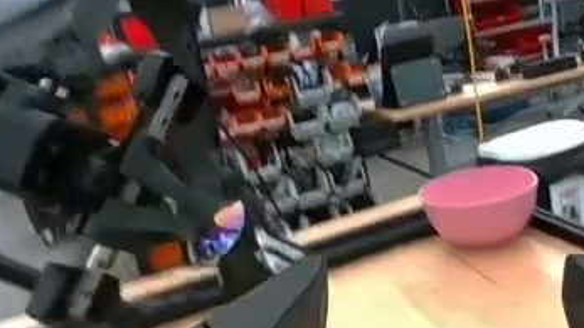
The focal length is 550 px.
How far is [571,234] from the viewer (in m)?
0.594

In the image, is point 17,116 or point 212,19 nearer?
point 17,116

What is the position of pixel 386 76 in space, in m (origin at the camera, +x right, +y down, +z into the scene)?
(0.409, -0.373, 2.311)

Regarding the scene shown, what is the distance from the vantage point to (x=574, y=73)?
2.365 meters

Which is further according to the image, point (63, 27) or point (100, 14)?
point (100, 14)

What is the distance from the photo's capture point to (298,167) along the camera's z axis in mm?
2373

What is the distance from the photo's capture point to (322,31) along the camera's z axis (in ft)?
7.529

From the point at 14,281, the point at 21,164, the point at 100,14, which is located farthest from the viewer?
the point at 14,281

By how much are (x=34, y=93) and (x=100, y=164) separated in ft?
0.257

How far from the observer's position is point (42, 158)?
34.2cm

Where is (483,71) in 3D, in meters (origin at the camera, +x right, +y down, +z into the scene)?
(0.970, -0.470, 2.647)

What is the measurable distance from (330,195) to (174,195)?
2.036 m

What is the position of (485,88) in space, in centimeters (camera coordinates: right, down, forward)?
(87.0, -34.2, 235.2)

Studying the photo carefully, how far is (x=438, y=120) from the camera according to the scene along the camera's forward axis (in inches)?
103.03

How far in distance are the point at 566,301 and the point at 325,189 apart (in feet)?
7.466

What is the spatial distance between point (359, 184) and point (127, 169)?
6.810 feet

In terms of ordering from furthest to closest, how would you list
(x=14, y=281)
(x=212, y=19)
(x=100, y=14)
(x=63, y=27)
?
(x=212, y=19) → (x=14, y=281) → (x=100, y=14) → (x=63, y=27)

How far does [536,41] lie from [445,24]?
2.620m

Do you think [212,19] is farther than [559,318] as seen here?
Yes

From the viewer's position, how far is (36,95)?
1.324 ft

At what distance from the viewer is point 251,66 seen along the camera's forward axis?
225.1cm

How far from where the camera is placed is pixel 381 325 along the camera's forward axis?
1.786ft

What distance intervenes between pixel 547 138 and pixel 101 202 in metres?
1.927
